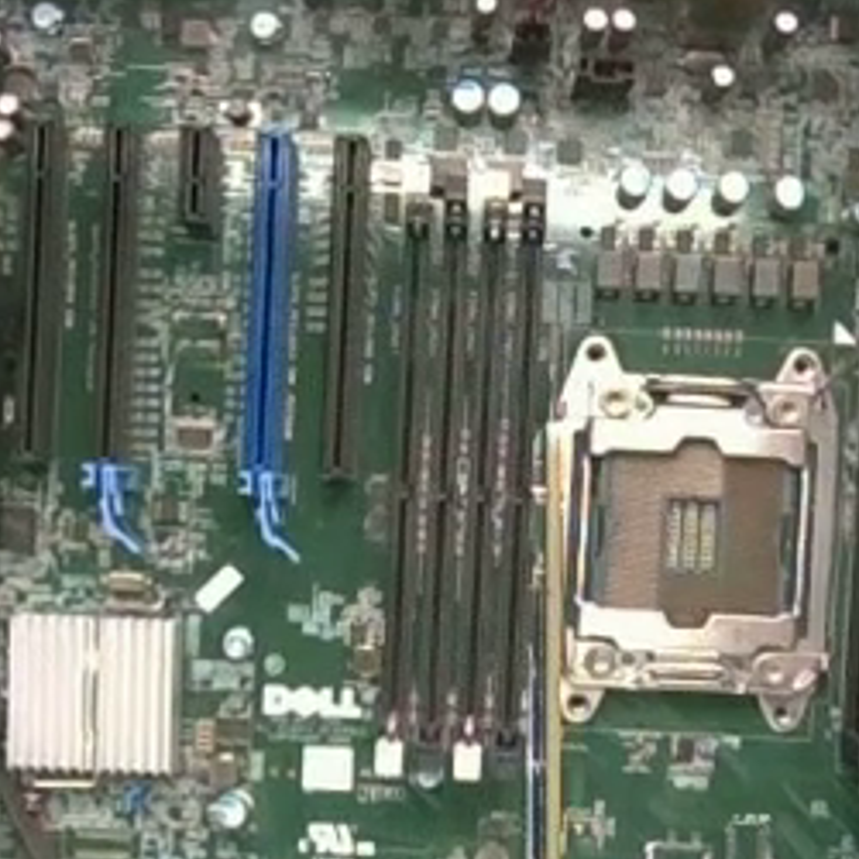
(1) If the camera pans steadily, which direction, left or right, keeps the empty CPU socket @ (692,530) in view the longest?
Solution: right
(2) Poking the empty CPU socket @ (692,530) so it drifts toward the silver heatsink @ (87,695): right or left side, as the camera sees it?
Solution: right
